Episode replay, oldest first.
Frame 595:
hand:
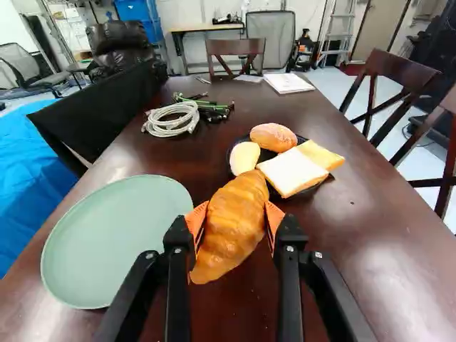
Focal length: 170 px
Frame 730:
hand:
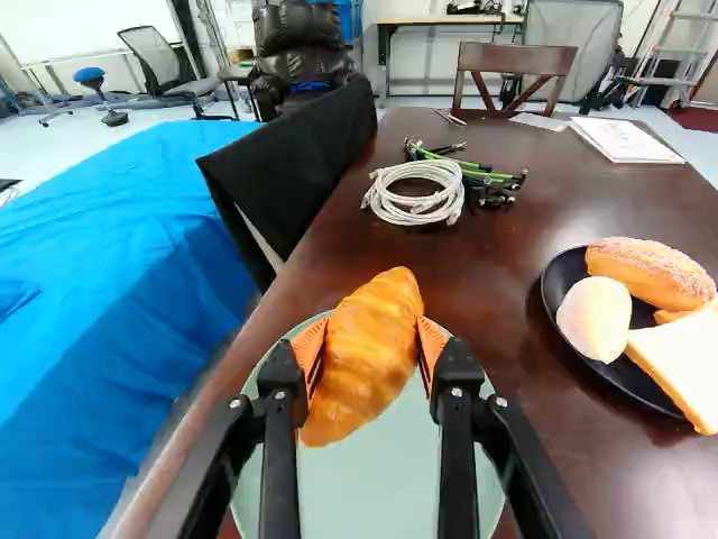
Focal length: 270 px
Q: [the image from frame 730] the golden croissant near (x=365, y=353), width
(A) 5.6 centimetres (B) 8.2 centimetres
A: A
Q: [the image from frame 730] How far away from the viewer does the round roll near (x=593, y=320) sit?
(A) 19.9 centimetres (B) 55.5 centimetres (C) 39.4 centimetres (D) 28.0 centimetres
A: D
